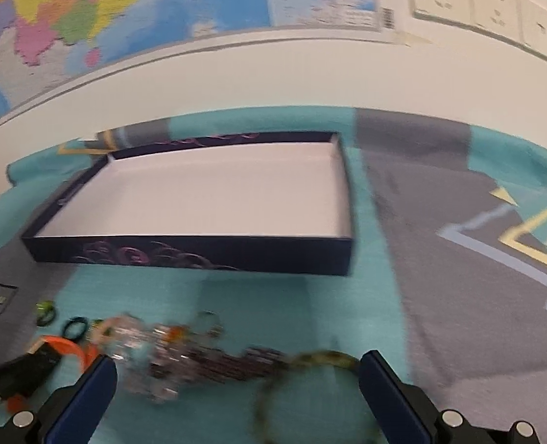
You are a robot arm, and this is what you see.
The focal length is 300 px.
The depth of the spot at pixel (430,189) is twenty-seven centimetres.
The distance separating the spot at pixel (333,57) and the spot at pixel (420,397) is roughly thirty-eight centimetres.
Looking through the camera, the spot at pixel (487,323) is about fifteen centimetres away.
